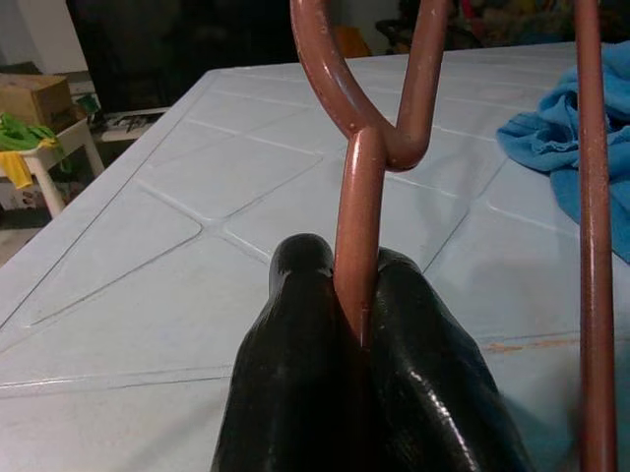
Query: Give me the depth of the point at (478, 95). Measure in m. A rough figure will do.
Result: 0.45 meters
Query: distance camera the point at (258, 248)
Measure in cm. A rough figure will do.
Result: 21 centimeters
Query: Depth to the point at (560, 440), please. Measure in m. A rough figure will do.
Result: 0.11 meters
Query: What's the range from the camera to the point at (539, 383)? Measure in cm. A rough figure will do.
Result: 13 centimeters
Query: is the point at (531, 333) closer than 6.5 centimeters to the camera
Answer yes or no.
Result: no
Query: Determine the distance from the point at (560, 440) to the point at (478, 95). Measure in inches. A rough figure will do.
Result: 16 inches
